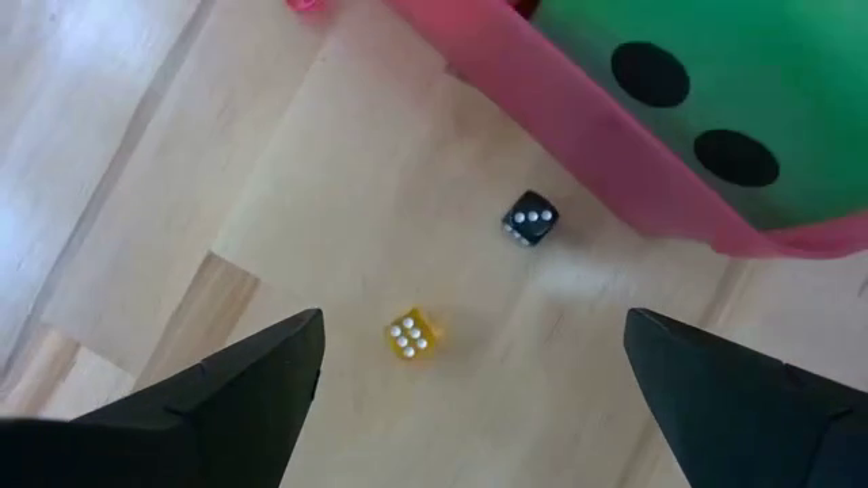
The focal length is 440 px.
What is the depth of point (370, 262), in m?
0.154
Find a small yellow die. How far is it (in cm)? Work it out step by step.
Location: (411, 334)
Edge pixels: (398, 317), (423, 354)
Span in the image = sqrt((423 - 398)^2 + (354 - 317)^2) = 45 px
Physical span ≈ 1.4 cm
Depth = focal length * physical span / span in the image = 440 * 1.4 / 45 = 13.7 cm
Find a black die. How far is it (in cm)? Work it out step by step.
Location: (532, 216)
Edge pixels: (513, 236), (549, 200)
Span in the image = sqrt((549 - 513)^2 + (236 - 200)^2) = 51 px
Physical span ≈ 1.6 cm
Depth = focal length * physical span / span in the image = 440 * 1.6 / 51 = 13.8 cm
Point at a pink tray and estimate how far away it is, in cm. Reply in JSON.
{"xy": [502, 54], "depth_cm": 11.2}
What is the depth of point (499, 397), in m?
0.149
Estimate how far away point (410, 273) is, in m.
0.153
